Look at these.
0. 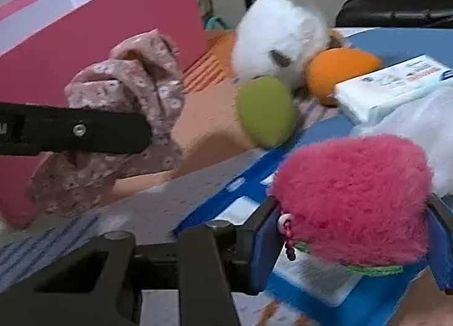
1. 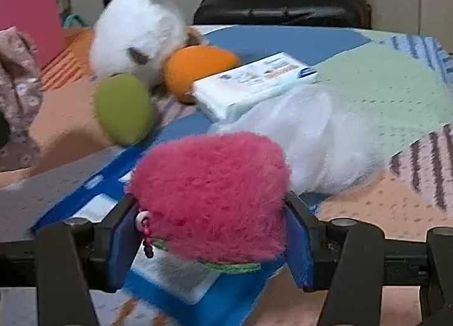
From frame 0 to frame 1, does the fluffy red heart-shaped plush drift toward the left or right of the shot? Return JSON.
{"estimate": "left"}

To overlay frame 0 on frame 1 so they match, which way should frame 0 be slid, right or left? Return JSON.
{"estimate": "left"}

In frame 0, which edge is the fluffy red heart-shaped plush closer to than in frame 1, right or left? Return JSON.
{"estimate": "right"}

